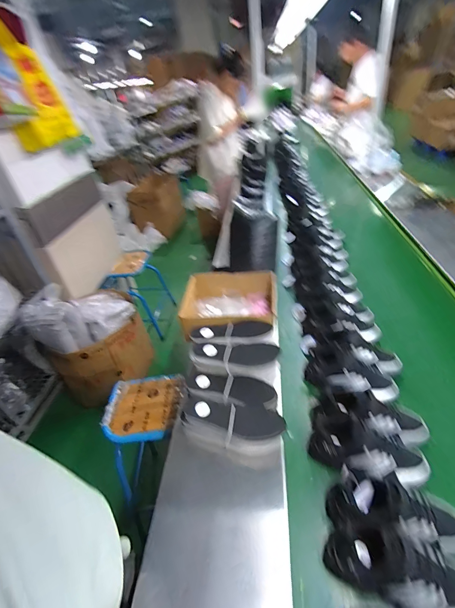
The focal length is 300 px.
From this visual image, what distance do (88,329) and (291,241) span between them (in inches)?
38.71

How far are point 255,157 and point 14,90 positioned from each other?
1.137 meters

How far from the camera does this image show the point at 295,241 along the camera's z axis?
1301mm

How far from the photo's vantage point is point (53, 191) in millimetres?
1623

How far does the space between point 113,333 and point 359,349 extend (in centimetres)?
106.1

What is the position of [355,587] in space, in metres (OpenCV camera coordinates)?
(0.186, 0.412, 0.439)

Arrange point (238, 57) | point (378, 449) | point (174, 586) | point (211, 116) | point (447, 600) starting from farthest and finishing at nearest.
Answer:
point (211, 116) → point (238, 57) → point (378, 449) → point (174, 586) → point (447, 600)

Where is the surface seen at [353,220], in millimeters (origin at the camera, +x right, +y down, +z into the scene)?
(600, -394, 1429)

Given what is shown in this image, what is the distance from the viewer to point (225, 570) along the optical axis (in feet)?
1.565

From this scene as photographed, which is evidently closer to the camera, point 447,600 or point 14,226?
point 447,600

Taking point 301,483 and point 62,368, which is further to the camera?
point 62,368

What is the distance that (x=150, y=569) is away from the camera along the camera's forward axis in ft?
1.593

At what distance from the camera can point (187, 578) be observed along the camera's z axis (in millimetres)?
474

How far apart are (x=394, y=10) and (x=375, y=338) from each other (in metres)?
1.700

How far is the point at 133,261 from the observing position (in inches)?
76.84

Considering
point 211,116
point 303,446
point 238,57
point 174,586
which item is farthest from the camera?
point 211,116

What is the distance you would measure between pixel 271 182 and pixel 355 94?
113.9 centimetres

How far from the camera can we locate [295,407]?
2.304 ft

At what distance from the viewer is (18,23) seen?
4.643 ft

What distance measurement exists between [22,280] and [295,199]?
1.448 meters

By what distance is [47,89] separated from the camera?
4.338ft

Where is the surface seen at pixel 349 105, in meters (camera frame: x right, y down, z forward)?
(0.949, -1.548, 2.348)

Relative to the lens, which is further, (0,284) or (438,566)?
(0,284)
